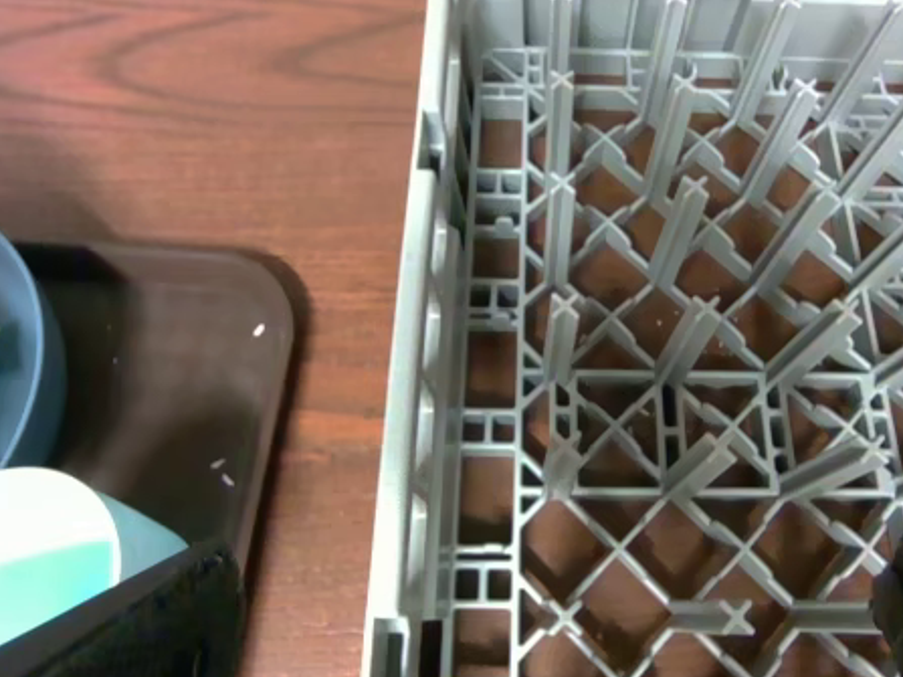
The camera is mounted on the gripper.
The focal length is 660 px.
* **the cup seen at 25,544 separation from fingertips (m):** 0.23
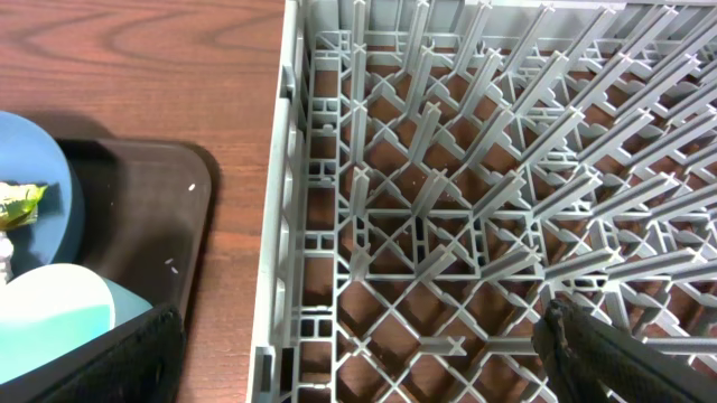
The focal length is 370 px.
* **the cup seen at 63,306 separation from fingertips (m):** 0.23
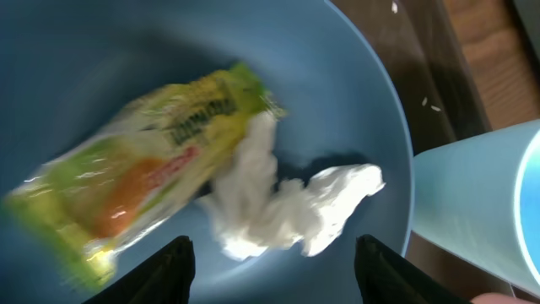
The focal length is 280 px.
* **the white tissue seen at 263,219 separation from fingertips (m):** 0.04
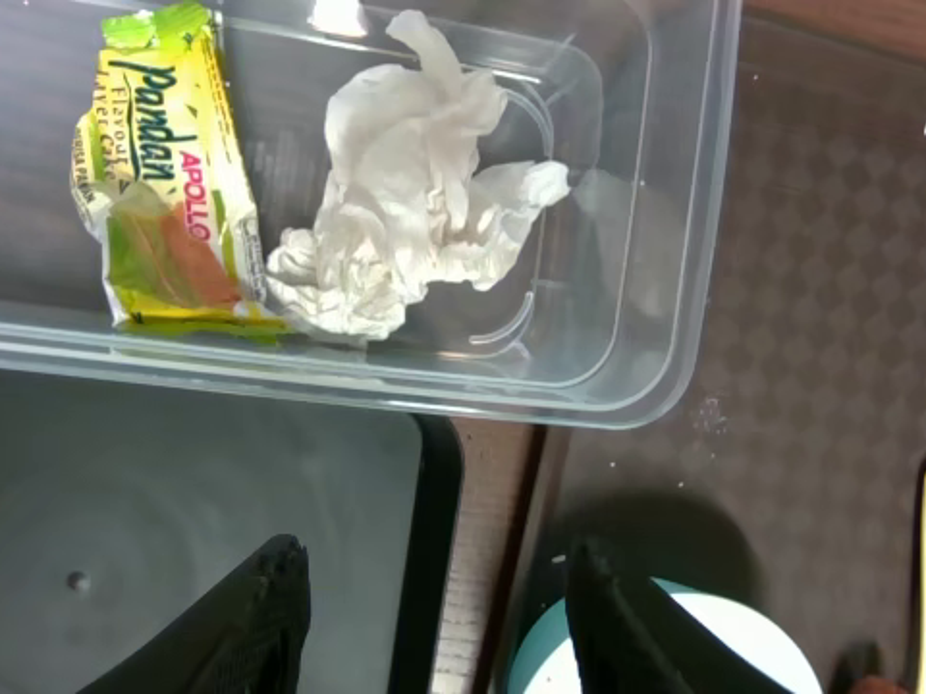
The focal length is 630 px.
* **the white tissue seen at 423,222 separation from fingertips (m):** 0.13
